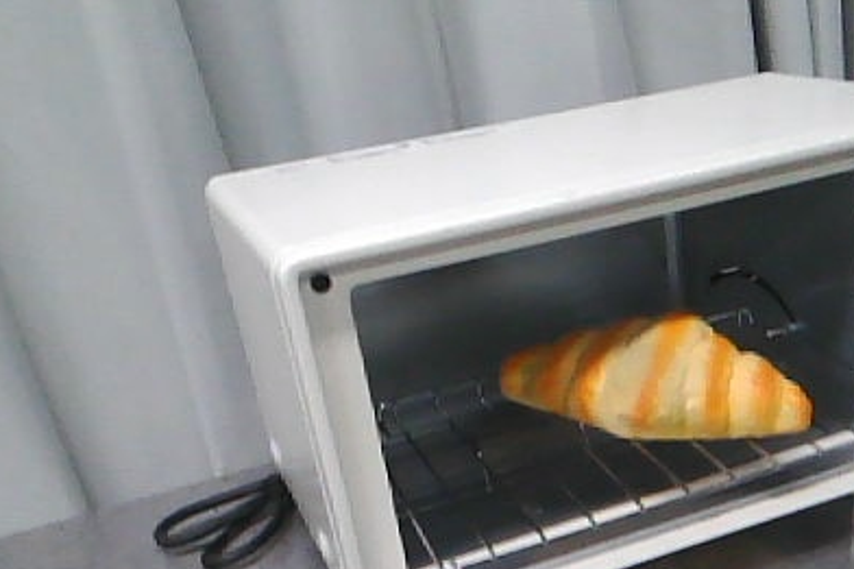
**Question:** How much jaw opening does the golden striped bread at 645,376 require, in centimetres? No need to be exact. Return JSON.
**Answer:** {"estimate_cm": 6}

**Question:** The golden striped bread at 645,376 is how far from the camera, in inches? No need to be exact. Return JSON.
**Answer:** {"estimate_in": 19}

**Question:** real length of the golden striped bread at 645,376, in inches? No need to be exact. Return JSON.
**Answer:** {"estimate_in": 6}

